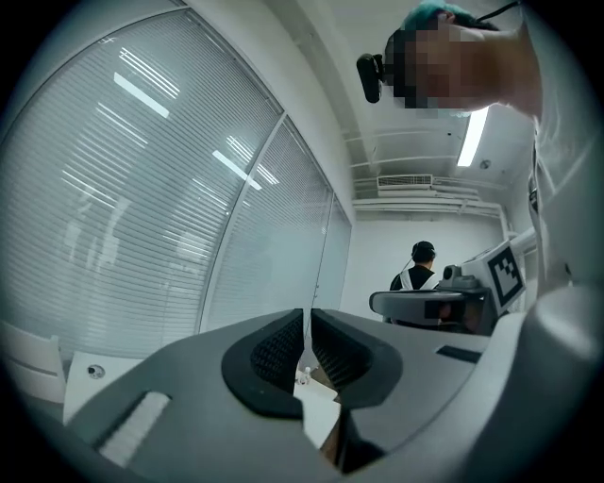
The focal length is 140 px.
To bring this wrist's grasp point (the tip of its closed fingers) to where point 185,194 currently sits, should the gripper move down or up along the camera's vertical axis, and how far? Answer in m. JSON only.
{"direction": "up", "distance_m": 0.242}

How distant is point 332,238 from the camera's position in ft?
5.751

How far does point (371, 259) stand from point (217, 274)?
230.9 cm

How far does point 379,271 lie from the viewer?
2.156m

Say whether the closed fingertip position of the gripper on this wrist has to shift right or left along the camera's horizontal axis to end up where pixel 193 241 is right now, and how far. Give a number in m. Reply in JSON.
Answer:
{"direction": "left", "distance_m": 0.471}

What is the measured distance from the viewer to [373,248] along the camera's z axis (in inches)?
92.15

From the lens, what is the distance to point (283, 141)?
0.953m

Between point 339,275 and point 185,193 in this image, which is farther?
point 339,275

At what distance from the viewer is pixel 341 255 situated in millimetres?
2067

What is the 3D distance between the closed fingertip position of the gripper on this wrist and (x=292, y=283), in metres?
1.028

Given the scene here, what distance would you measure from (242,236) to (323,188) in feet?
3.680

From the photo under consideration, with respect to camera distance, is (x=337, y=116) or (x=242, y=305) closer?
(x=242, y=305)

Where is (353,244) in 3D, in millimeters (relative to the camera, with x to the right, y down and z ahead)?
(910, 75, 2489)

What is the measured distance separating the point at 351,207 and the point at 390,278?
1381 millimetres

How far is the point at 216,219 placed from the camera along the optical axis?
0.605 meters

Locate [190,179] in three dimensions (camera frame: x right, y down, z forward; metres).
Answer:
(-0.474, -0.257, 0.480)

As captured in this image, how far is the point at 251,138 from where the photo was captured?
2.348 feet

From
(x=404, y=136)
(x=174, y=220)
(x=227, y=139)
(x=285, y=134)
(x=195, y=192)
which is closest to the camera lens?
(x=174, y=220)

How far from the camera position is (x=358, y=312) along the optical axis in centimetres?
202.4

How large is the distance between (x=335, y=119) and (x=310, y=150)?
4.007 feet

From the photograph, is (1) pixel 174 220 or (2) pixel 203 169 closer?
(1) pixel 174 220

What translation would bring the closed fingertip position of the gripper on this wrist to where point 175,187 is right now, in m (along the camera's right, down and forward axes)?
(-0.515, -0.266, 0.322)

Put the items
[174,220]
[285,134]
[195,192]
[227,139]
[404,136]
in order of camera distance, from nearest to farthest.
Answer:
[174,220]
[195,192]
[227,139]
[285,134]
[404,136]

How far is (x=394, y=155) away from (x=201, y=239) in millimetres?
2741

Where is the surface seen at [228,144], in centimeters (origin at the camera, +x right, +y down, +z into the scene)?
(-38.3, -49.6, 60.6)

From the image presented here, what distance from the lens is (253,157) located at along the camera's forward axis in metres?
0.745

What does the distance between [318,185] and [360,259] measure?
5.027ft
